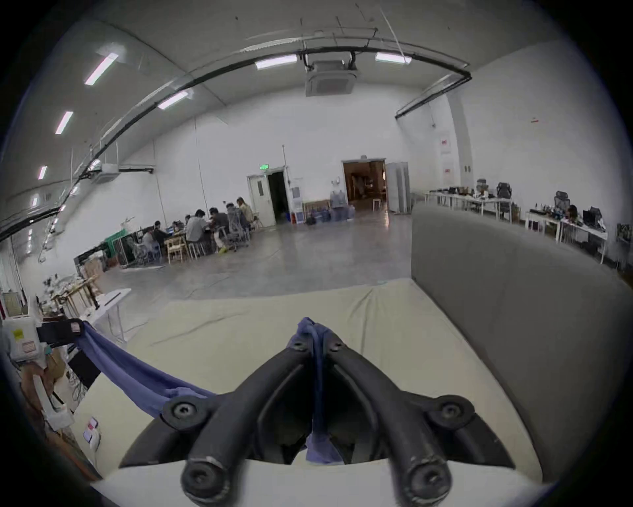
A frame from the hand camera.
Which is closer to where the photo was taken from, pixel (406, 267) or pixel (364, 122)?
Pixel (406, 267).
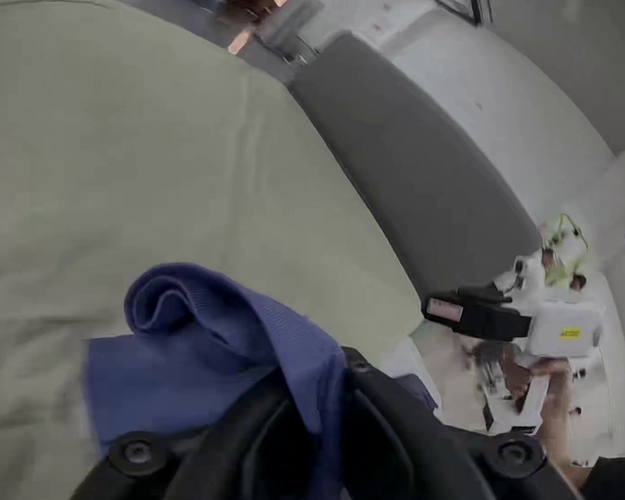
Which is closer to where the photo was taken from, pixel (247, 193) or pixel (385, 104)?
Pixel (247, 193).
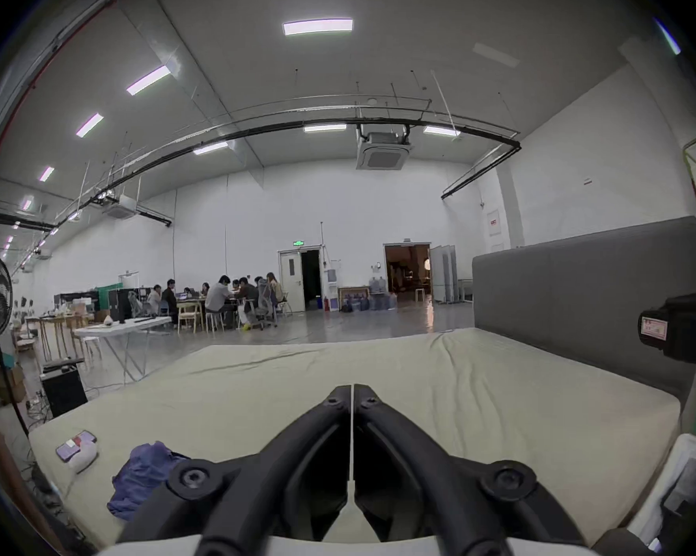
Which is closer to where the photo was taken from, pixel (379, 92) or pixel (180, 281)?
Pixel (379, 92).
